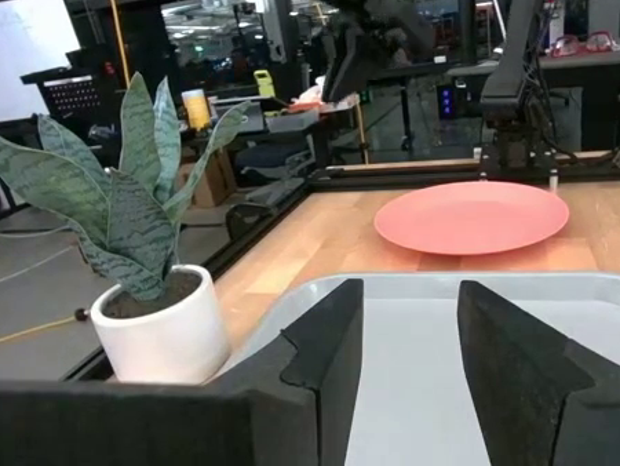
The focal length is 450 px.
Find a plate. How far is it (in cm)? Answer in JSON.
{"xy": [469, 218], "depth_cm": 62.6}
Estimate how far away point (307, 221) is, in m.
0.70
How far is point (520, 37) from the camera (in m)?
0.68
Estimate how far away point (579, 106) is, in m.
1.09
